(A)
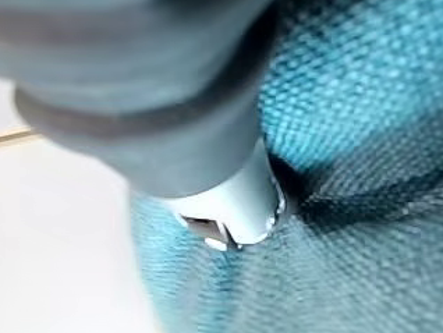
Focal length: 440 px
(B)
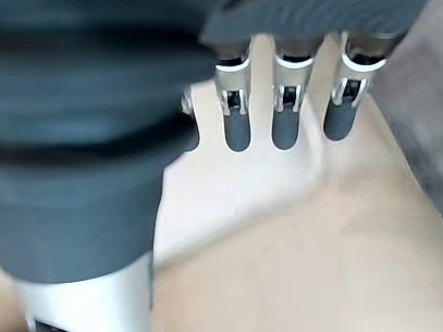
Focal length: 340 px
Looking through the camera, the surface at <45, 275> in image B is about 0.061 m away.
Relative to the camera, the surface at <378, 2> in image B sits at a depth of 0.071 m.
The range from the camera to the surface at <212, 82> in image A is 0.061 m.
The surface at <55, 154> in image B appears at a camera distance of 0.050 m.
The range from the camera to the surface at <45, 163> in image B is 0.049 m.
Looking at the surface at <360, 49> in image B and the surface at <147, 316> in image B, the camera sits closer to the surface at <147, 316> in image B.
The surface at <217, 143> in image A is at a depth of 0.070 m.
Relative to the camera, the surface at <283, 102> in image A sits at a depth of 0.082 m.
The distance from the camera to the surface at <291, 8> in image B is 0.069 m.
